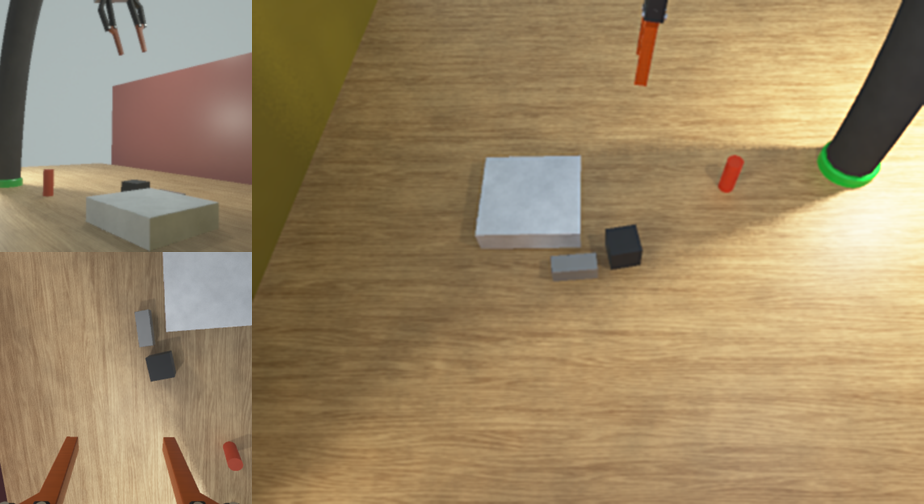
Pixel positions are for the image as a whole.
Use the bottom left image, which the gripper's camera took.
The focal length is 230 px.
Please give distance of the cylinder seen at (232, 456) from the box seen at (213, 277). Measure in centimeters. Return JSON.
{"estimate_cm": 29.5}
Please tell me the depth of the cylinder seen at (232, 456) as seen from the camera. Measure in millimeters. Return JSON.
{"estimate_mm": 397}
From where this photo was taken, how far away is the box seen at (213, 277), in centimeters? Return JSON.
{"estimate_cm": 36.1}
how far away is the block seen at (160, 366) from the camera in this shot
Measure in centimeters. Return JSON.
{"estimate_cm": 40.8}
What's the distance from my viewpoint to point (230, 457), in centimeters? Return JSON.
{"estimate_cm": 39.9}
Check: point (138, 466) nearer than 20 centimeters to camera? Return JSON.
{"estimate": false}
